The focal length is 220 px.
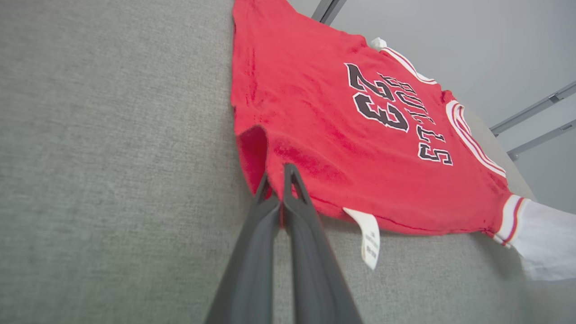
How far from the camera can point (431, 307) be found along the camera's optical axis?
176 millimetres

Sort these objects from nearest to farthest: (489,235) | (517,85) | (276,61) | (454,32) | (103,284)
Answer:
1. (103,284)
2. (276,61)
3. (489,235)
4. (454,32)
5. (517,85)

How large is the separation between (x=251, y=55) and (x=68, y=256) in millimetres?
191

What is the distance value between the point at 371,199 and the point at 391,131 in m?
0.10

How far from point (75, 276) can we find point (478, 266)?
1.068 feet

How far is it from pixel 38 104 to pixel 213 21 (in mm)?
160

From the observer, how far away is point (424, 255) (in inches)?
7.60

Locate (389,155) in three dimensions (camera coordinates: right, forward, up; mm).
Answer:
(102, 223, 7)

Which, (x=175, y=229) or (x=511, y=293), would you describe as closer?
(x=175, y=229)

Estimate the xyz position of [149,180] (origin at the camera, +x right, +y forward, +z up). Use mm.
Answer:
(-78, 124, -10)

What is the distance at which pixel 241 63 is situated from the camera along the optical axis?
0.19 meters

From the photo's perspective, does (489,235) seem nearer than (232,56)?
No

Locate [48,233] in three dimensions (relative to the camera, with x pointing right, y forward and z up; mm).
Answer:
(-110, 97, -33)

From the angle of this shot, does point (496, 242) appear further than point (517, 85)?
No

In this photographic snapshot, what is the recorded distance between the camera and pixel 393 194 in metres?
0.20

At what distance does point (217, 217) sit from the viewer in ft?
0.43

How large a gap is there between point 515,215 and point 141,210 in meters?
0.36

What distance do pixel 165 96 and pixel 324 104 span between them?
5.47 inches

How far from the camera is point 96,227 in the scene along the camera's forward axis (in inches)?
4.17

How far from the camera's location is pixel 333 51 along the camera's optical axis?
0.953ft

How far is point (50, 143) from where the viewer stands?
11.0cm

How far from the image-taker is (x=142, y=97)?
0.467 ft

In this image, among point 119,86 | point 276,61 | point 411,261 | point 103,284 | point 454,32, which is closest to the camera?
point 103,284
